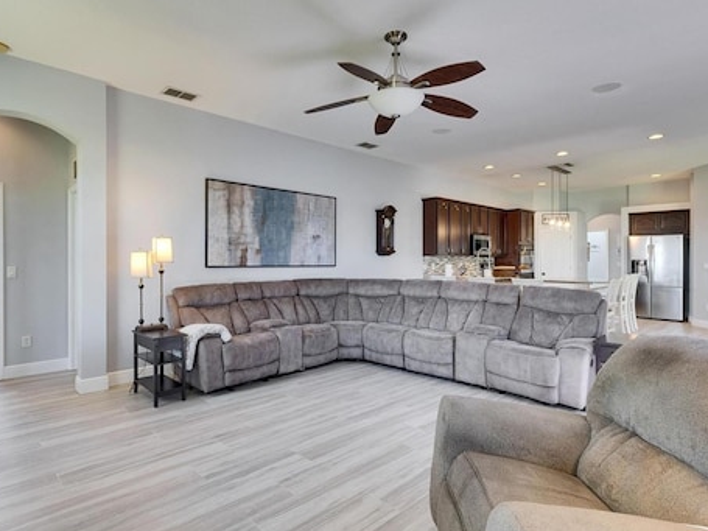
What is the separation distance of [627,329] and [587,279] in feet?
12.0

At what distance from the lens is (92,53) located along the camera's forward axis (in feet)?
11.4

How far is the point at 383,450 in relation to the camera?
298 centimetres

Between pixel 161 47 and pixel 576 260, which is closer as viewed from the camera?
pixel 161 47

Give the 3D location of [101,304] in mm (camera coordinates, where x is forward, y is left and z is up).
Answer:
(4133, 2451, -374)

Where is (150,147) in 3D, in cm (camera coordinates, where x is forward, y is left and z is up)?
(457, 220, 127)

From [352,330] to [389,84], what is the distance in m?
3.25

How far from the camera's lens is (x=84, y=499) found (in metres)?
2.31

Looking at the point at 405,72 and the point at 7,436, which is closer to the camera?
the point at 7,436

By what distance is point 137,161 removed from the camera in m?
4.47

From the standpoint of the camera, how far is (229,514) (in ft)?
7.26

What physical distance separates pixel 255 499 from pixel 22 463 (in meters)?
1.57

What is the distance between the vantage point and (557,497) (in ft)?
5.03

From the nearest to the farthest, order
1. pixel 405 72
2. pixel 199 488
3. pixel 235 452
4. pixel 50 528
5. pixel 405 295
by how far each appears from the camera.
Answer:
pixel 50 528
pixel 199 488
pixel 235 452
pixel 405 72
pixel 405 295

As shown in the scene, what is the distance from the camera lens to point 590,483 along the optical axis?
1.69 meters

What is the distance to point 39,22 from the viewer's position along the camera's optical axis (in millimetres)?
3002

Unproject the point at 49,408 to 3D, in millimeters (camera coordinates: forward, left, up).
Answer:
(3607, 2587, -1209)

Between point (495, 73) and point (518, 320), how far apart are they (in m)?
2.47

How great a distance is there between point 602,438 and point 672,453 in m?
0.32

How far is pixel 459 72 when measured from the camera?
2.91 metres

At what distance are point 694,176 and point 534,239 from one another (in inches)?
131

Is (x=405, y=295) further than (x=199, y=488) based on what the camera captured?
Yes

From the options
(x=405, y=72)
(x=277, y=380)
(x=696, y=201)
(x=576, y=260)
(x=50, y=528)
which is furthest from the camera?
(x=576, y=260)
